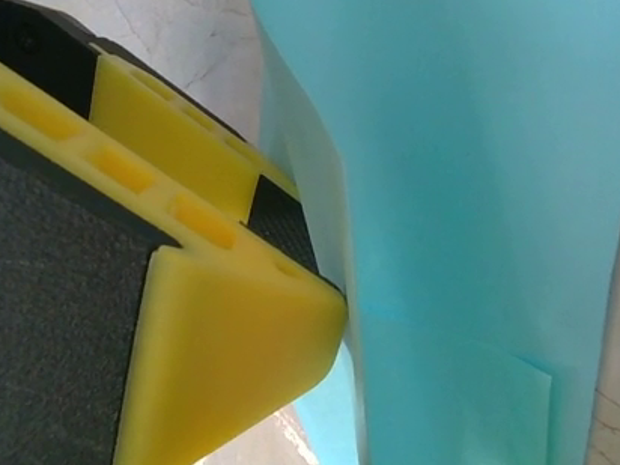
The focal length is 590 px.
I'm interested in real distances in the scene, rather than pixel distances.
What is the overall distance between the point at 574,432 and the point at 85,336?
75 mm

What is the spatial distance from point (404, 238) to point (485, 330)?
0.081 feet

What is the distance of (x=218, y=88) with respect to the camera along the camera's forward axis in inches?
6.69

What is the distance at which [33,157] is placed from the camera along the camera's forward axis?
65 mm

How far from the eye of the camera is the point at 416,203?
0.375 ft

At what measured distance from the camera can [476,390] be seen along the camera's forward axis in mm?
104

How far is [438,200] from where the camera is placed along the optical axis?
0.11 meters

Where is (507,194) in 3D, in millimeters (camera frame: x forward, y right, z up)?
(101, 34, 6)

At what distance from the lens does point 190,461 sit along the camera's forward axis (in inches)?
3.10

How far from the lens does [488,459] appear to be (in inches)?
3.98

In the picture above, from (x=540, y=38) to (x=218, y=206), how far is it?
71 mm

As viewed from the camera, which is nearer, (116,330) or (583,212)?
(116,330)

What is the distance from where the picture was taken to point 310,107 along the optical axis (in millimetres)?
136

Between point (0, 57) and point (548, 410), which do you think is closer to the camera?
point (548, 410)

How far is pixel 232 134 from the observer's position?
14.4 cm

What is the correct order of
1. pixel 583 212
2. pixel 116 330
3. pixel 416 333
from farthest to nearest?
pixel 416 333
pixel 583 212
pixel 116 330

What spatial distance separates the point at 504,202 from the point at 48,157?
71 mm

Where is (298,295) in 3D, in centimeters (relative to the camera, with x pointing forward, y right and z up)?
(8.4, -0.1, -0.9)

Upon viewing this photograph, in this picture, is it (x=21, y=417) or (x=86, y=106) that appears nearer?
(x=21, y=417)

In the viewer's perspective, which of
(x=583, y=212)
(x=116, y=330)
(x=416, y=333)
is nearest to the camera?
(x=116, y=330)

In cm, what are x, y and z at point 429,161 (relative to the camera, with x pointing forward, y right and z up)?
(11.2, 2.3, 1.3)

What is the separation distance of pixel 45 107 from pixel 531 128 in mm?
73

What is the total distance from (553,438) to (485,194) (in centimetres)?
4.3
